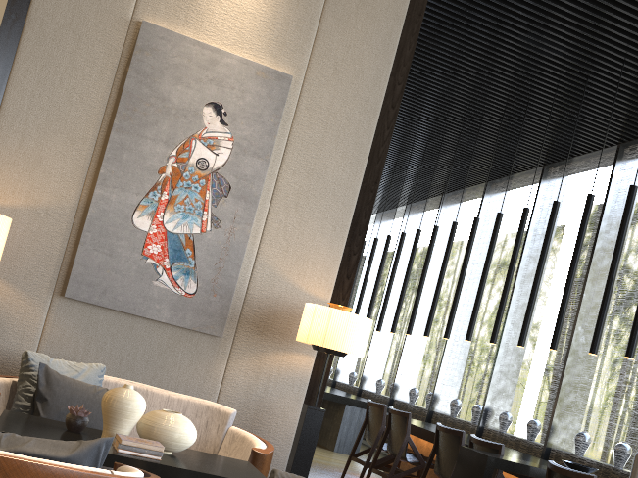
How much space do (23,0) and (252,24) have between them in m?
1.16

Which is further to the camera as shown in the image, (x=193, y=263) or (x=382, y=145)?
(x=382, y=145)

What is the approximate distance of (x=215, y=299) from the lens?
15.6 ft

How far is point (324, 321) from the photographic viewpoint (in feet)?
14.6

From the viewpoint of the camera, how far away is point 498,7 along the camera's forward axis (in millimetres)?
6634

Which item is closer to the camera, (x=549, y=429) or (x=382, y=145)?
(x=382, y=145)

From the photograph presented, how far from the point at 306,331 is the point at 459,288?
170 inches

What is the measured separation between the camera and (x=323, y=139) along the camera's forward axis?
501 centimetres

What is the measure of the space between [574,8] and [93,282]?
3966mm

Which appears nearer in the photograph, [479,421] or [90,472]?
[90,472]

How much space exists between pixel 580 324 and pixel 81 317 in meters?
5.50

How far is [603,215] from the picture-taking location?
864cm

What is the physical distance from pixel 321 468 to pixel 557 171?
4.48m

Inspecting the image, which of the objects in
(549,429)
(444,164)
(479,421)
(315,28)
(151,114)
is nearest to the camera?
(151,114)

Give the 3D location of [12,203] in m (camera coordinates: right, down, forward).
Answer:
(-1.54, -0.17, 4.55)

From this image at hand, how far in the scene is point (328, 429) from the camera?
11.1 meters

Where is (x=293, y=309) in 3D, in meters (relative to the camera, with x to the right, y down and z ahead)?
(-0.14, 0.40, 4.89)

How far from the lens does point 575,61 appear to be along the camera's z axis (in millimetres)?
7142

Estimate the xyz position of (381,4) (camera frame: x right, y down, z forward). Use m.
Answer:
(0.37, -1.35, 5.15)

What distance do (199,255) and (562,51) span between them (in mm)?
3799

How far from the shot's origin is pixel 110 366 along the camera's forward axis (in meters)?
4.61

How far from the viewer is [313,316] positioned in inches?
178

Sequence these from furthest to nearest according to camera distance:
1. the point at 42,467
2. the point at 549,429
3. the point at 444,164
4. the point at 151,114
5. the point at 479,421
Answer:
1. the point at 444,164
2. the point at 479,421
3. the point at 549,429
4. the point at 151,114
5. the point at 42,467
